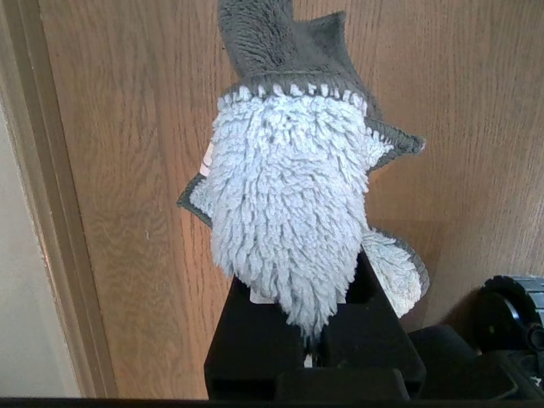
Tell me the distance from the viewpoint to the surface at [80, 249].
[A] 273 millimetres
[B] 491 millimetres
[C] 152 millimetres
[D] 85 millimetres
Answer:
B
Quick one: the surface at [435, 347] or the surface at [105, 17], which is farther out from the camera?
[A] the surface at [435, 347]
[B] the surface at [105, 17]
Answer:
A
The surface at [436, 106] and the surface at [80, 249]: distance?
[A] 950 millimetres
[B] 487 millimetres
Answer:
B
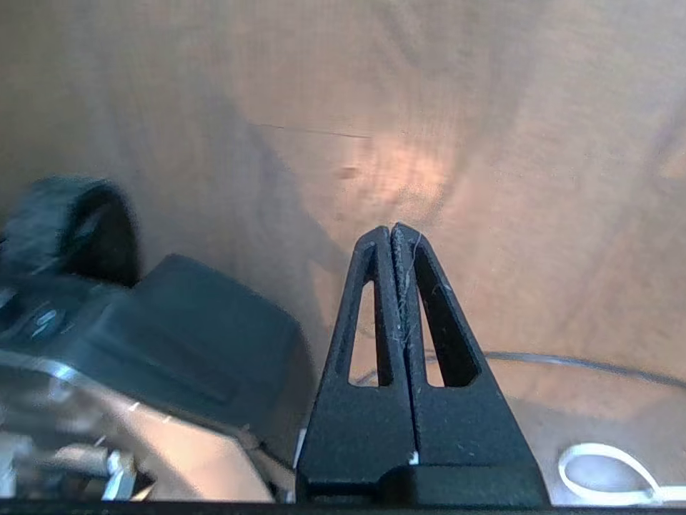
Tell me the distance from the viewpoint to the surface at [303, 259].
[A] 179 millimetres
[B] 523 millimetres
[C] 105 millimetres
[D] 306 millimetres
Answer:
B
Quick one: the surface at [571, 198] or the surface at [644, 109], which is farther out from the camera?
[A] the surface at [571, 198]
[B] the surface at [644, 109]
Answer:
A
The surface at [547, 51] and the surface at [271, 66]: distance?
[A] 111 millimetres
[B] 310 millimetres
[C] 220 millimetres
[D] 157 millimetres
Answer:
C
